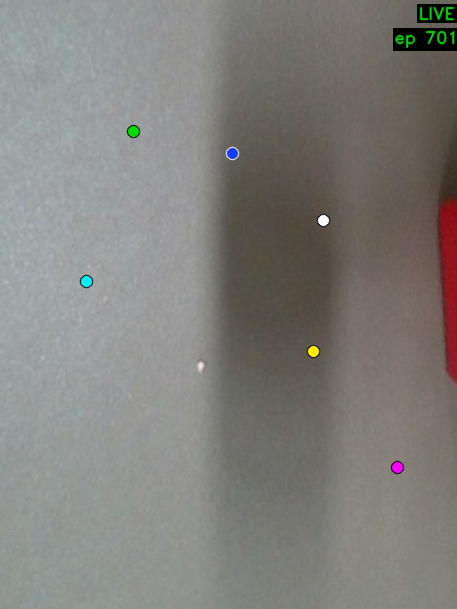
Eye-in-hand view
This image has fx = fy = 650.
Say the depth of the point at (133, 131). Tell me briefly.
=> 15.6 cm.
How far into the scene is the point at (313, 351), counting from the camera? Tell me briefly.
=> 16.8 cm from the camera.
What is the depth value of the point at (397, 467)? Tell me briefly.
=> 17.4 cm, roughly.
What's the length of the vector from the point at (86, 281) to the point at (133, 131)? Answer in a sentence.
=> It comes to 3.8 cm.
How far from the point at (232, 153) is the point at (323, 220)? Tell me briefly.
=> Looks like 2.9 cm.
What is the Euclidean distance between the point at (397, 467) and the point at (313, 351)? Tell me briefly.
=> Approximately 3.9 cm.
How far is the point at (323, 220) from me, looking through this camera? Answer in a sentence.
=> It's roughly 16.4 cm from the lens.
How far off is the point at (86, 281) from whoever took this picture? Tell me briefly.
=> Roughly 15.9 cm.
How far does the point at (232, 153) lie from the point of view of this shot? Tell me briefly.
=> 15.9 cm, roughly.
